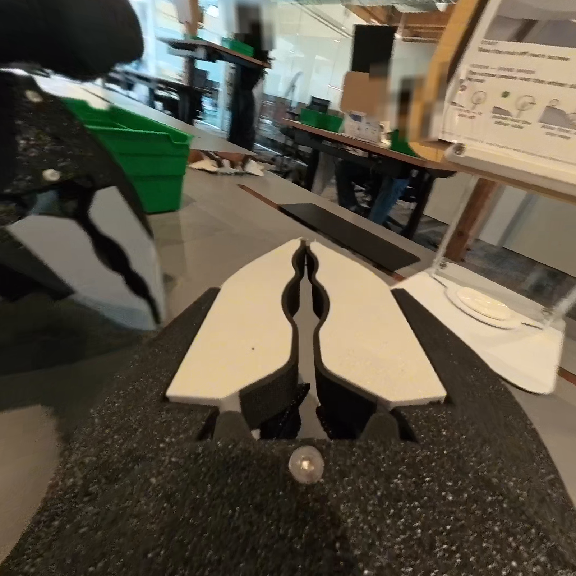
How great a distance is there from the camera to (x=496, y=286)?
16.17 inches

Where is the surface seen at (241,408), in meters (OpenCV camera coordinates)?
(-0.010, 0.026, 0.066)

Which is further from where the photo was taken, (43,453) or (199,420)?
(43,453)

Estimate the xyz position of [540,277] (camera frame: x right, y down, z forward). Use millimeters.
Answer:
(2358, -108, 2521)

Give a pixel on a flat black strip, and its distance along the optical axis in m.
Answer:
(350, 234), 0.484 m

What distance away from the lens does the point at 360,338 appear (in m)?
0.08

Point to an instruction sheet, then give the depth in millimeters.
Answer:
(559, 51), 238 millimeters

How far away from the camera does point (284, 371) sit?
0.231 feet

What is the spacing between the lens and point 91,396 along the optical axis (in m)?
0.18

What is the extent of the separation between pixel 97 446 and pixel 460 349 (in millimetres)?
82

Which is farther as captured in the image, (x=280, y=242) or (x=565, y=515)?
(x=280, y=242)

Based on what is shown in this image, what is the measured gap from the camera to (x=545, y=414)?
22.6 centimetres

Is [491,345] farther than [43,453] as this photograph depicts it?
Yes

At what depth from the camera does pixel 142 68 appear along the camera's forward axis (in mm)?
4677

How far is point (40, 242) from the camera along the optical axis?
0.15 metres

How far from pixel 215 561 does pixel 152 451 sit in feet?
0.07

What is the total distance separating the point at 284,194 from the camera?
2.017 ft

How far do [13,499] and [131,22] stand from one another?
19.7 cm

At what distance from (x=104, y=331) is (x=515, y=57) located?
0.44 m
